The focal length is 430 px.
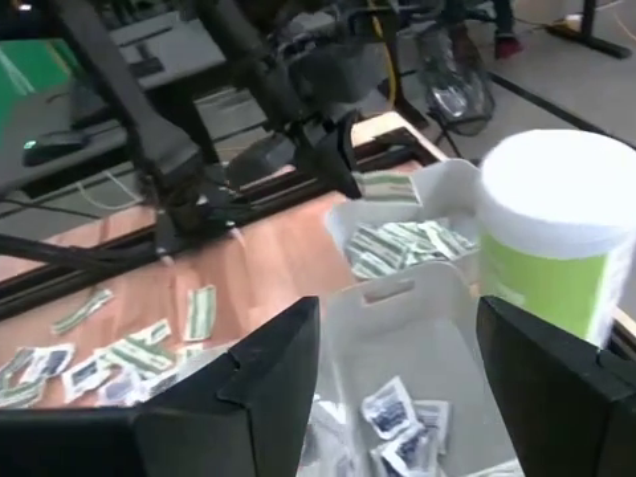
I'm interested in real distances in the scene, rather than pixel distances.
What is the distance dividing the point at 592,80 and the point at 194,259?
272.2 cm

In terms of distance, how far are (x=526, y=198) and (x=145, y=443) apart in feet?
0.878

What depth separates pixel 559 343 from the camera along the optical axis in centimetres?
7.2

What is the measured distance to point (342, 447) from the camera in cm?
38.2

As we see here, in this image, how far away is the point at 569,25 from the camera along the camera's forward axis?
292.7cm

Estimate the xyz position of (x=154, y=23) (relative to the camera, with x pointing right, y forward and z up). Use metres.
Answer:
(-0.442, 1.211, 0.587)

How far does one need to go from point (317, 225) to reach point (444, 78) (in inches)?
66.57

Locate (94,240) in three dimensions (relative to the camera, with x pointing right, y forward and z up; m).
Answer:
(-0.374, 0.764, -0.003)

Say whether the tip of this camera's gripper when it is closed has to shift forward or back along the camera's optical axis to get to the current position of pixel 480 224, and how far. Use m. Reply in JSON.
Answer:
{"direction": "forward", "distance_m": 0.190}

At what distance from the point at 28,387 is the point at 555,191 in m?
0.606

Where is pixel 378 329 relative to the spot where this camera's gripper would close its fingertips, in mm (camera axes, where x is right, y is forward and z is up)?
(43, 344, -78)

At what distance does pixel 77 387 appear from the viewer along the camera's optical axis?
52.3cm

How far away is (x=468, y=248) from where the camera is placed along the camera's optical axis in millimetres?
506

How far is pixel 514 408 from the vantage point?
0.082 metres

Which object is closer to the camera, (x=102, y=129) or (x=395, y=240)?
(x=395, y=240)

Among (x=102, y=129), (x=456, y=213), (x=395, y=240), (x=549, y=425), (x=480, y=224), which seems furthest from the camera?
(x=102, y=129)

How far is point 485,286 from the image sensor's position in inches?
12.93

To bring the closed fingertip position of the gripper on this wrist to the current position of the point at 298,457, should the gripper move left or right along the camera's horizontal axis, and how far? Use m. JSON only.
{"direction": "left", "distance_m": 0.026}

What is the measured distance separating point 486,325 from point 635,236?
0.225 m

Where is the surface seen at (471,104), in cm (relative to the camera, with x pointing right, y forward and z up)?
(78.2, 210.9, 68.6)

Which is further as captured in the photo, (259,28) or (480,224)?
(259,28)

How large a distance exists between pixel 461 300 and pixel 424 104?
2.354 meters

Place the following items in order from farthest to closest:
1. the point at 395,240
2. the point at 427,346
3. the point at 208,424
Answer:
1. the point at 395,240
2. the point at 427,346
3. the point at 208,424

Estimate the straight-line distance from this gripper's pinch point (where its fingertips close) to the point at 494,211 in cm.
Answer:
19.0

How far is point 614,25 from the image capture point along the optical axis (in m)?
2.828

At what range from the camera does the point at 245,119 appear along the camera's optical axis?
306.3cm

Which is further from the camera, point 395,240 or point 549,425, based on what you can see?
point 395,240
